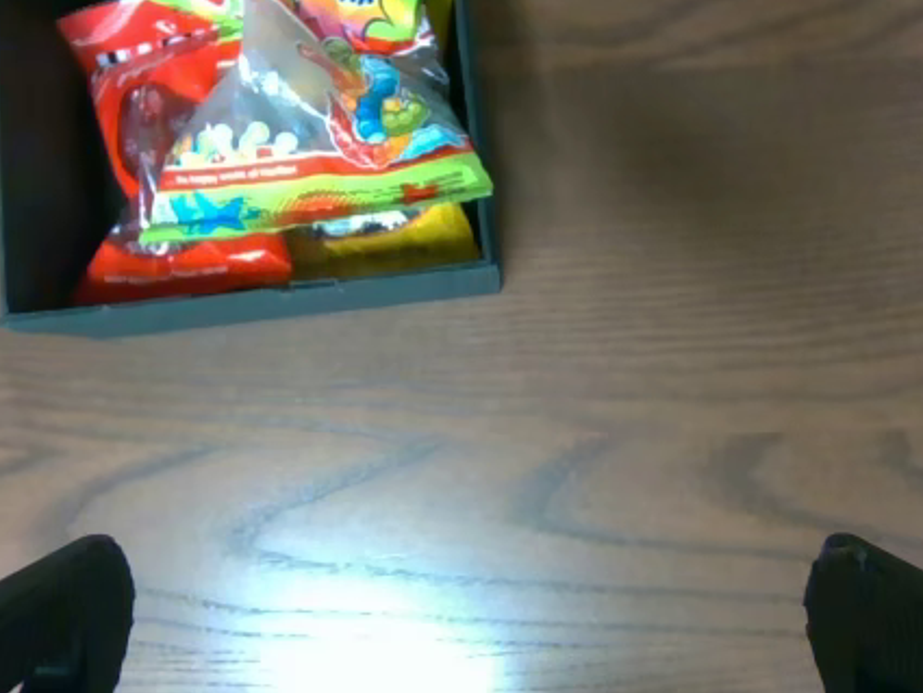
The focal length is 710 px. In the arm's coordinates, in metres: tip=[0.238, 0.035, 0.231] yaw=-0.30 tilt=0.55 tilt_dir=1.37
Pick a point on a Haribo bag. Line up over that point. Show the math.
Haribo bag: at (322, 140)
Spot straight below the gripper: (496, 466)
Error right in the picture ≈ -0.060 m
Error up in the picture ≈ 0.122 m
Picture right, in the arm's axes = (cos(yaw), sin(yaw)) = (cos(-0.30), sin(-0.30)) = (0.955, -0.296)
Picture up, in the arm's axes = (-sin(yaw), cos(yaw)) = (0.296, 0.955)
Move = error right × picture right + error up × picture up = -0.060 × (0.955, -0.296) + 0.122 × (0.296, 0.955) = (-0.021, 0.134) m
Goal = tip + move = (0.238, 0.035) + (-0.021, 0.134) = (0.217, 0.169) m
Distance to move = √((-0.021)² + 0.134²) = 0.136 m
Already lined up (within 0.02 m)? 0.136 ≥ 0.02, so no
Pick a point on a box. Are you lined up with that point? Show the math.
Box: at (57, 187)
Spot straight below the gripper: (496, 466)
Error right in the picture ≈ -0.196 m
Error up in the picture ≈ 0.126 m
Picture right, in the arm's axes = (cos(yaw), sin(yaw)) = (cos(-0.30), sin(-0.30)) = (0.955, -0.296)
Picture up, in the arm's axes = (-sin(yaw), cos(yaw)) = (0.296, 0.955)
Move = error right × picture right + error up × picture up = -0.196 × (0.955, -0.296) + 0.126 × (0.296, 0.955) = (-0.150, 0.178) m
Goal = tip + move = (0.238, 0.035) + (-0.150, 0.178) = (0.088, 0.213) m
Distance to move = √((-0.150)² + 0.178²) = 0.233 m
Lined up (within 0.02 m)? 0.233 ≥ 0.02, so no
